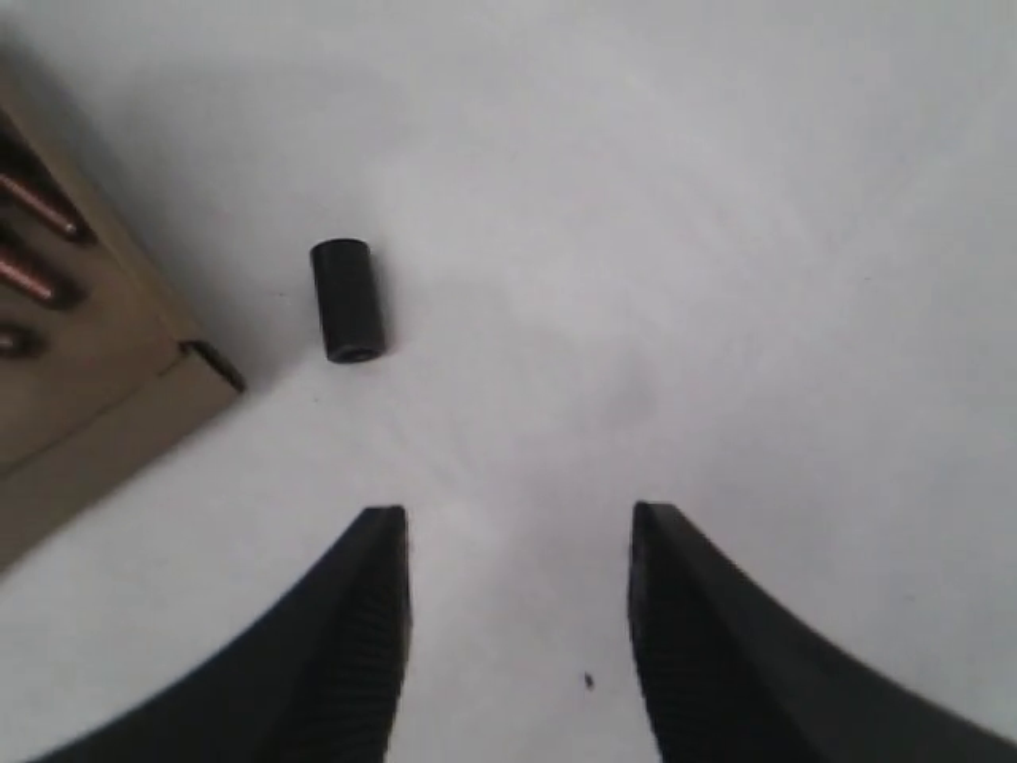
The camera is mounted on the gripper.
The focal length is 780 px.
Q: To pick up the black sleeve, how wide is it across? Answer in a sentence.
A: It measures about 0.8 inches.
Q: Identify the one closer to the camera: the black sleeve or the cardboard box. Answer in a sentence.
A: It looks like the cardboard box is nearer.
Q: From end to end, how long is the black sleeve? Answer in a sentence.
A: It's about 1.6 inches long.
